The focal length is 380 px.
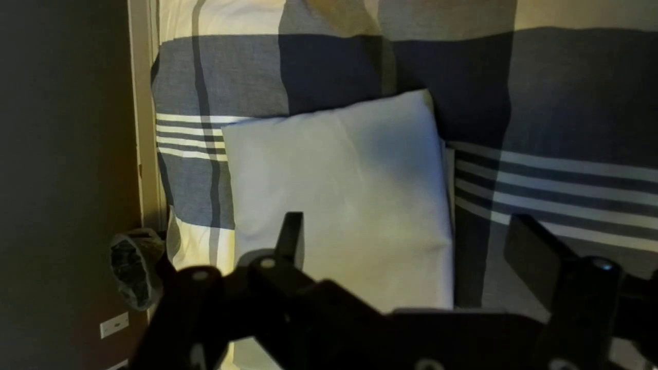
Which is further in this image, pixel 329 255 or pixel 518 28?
pixel 329 255

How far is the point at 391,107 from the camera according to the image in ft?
0.740

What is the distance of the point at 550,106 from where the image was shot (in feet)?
0.587

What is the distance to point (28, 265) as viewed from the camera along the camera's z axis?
1.256m

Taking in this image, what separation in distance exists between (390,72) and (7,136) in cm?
136.4

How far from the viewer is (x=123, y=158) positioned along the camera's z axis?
144.9 cm

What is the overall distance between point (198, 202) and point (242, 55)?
0.447ft

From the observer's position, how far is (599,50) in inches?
6.66

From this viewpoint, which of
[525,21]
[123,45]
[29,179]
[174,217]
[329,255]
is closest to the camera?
[525,21]

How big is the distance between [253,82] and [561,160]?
0.674 ft

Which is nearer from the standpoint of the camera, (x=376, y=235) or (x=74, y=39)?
(x=376, y=235)

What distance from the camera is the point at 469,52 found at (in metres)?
0.199

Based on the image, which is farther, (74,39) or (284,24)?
(74,39)

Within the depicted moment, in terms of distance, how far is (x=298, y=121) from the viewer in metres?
0.262

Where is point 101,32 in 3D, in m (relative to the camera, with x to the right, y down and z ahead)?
(-0.783, -0.523, 1.280)

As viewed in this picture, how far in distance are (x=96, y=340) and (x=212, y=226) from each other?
5.140ft

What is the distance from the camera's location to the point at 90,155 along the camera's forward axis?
1344mm

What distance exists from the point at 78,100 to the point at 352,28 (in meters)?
1.365

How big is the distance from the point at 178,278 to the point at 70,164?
1.468m

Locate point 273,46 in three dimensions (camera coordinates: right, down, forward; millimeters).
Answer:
(-41, -98, 263)

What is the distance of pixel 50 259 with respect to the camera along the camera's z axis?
51.58 inches

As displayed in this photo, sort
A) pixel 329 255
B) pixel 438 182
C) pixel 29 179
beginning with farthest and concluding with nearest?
pixel 29 179 > pixel 329 255 > pixel 438 182

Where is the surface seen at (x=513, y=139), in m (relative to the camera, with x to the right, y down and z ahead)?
(0.091, -0.024, 0.190)
